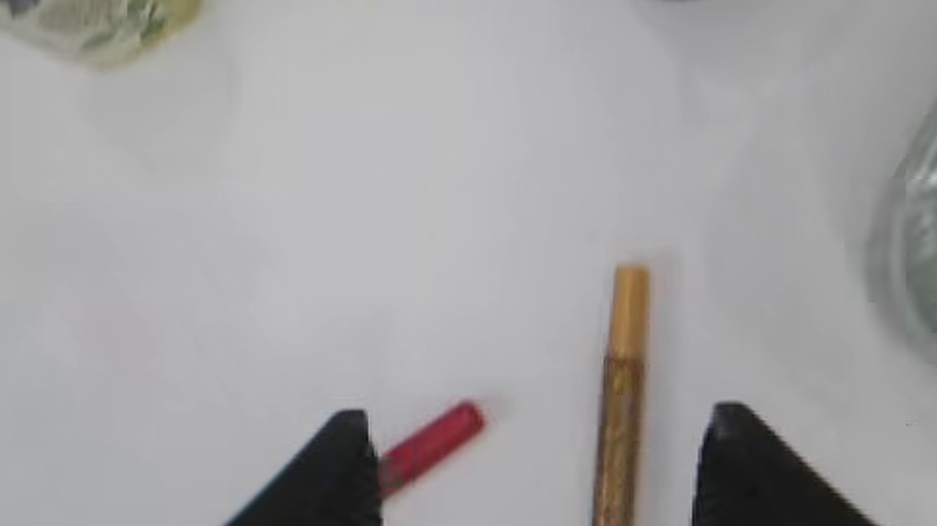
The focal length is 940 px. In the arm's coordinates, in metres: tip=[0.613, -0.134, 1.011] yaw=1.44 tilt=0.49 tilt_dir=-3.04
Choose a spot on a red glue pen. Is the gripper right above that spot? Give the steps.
Red glue pen: pixel (430, 447)
Spot straight below the gripper: (591, 335)
Error right in the image ≈ -0.056 m
Error up in the image ≈ -0.038 m
Image right, in the arm's axes = (cos(yaw), sin(yaw)) = (cos(1.44), sin(1.44)) = (0.130, 0.991)
Image up, in the arm's axes = (-sin(yaw), cos(yaw)) = (-0.991, 0.130)
Move = error right * image right + error up * image up = -0.056 * (0.130, 0.991) + (-0.038) * (-0.991, 0.130) = (0.030, -0.060) m
New position = tip + move = (0.613, -0.134) + (0.030, -0.060) = (0.643, -0.194) m
Length of the move = sqrt(0.030^2 + (-0.060)^2) = 0.067 m
Lined up (within 0.02 m)? 0.067 >= 0.02, so no
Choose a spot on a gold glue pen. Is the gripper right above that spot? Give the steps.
Gold glue pen: pixel (614, 451)
Spot straight below the gripper: (591, 335)
Error right in the image ≈ 0.008 m
Error up in the image ≈ -0.037 m
Image right, in the arm's axes = (cos(yaw), sin(yaw)) = (cos(1.44), sin(1.44)) = (0.130, 0.991)
Image up, in the arm's axes = (-sin(yaw), cos(yaw)) = (-0.991, 0.130)
Move = error right * image right + error up * image up = 0.008 * (0.130, 0.991) + (-0.037) * (-0.991, 0.130) = (0.038, 0.003) m
New position = tip + move = (0.613, -0.134) + (0.038, 0.003) = (0.651, -0.131) m
Length of the move = sqrt(0.038^2 + 0.003^2) = 0.038 m
Lined up (within 0.02 m)? 0.038 >= 0.02, so no
